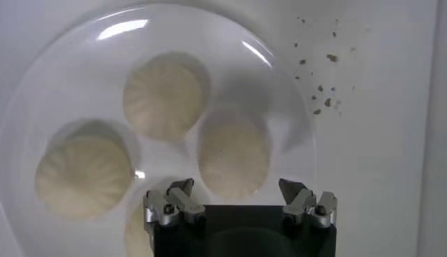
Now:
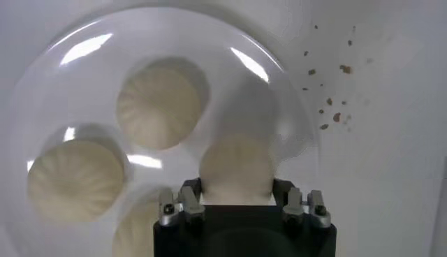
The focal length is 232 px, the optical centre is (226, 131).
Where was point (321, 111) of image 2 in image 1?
[313, 97]
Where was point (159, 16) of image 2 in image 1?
[160, 12]
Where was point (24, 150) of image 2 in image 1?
[29, 149]
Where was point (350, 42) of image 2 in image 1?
[334, 34]
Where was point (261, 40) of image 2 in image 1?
[255, 34]
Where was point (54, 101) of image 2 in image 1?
[58, 99]
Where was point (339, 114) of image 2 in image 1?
[329, 100]
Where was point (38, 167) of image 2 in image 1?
[47, 163]
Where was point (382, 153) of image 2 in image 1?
[370, 134]
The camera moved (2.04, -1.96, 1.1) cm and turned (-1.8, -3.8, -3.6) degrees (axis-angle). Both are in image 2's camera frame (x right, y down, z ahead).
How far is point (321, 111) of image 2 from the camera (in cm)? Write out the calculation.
In image 1: (313, 97)
Lens distortion: small
With the camera's turn undone = (313, 97) rotated by (1.8, 3.8, 3.6) degrees = (334, 95)
Shift in y = 95 - 111 = -16 px
Pixels from centre = 95 - 131 = -36 px
Depth = (focal length * move down - pixels from centre * move ahead) / shift = (232 * (-1.96) - (-36) * 1.1) / (-16) = (-454.72 - (-39.6)) / (-16) = -415.12 / (-16) = 25.9 cm
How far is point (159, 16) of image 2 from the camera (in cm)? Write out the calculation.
In image 1: (160, 12)
Lens distortion: small
With the camera's turn undone = (160, 12) rotated by (1.8, 3.8, 3.6) degrees = (183, 1)
Shift in x = 183 - 159 = 24 px
Pixels from centre = 183 - 226 = -43 px
Depth = (focal length * move right - pixels from centre * move ahead) / shift = (232 * 2.04 - (-43) * 1.1) / 24 = (473.28 - (-47.3)) / 24 = 520.58 / 24 = 21.7 cm
